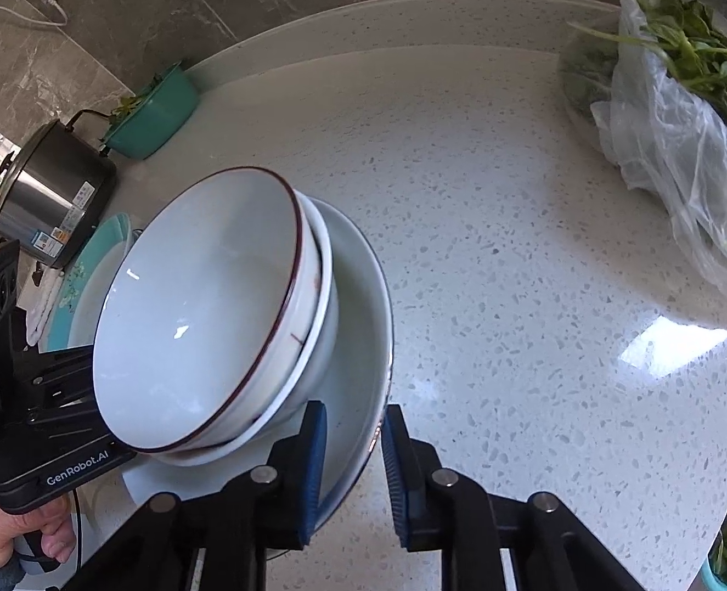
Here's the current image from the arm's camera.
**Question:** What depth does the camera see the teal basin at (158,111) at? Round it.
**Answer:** 40 cm

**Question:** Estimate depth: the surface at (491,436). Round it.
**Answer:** 13 cm

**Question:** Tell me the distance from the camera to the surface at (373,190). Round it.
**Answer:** 21 cm

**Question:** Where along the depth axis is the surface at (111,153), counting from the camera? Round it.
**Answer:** 54 cm

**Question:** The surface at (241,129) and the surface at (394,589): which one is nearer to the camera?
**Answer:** the surface at (394,589)

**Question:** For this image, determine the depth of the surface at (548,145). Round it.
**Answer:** 18 cm

